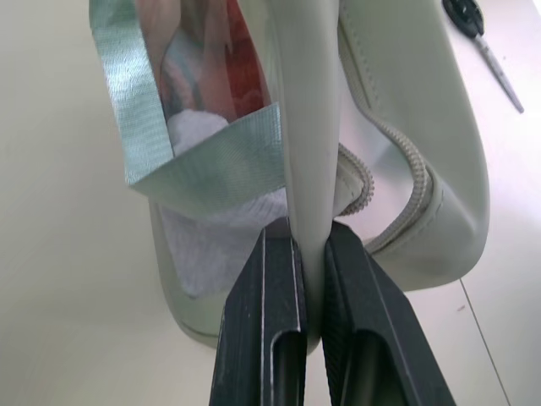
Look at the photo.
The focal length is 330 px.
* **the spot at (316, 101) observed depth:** 7.2 cm
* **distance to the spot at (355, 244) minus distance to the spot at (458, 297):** -20.4 cm
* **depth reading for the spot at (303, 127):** 7.3 cm
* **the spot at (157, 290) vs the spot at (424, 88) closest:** the spot at (424, 88)
